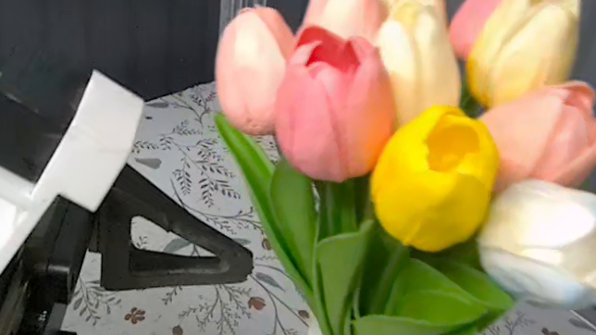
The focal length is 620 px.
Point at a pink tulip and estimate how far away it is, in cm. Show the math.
Pixel: (338, 109)
Opposite edges: (317, 178), (355, 38)
Size in pixels = √((355 - 317)² + (178 - 38)²) = 145 px
Real size ≈ 4.1 cm
Distance = focal length × real size / size in pixels = 620 × 4.1 / 145 = 17.5 cm
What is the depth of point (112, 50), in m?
0.78
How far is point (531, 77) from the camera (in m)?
0.20
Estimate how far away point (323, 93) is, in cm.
17.7
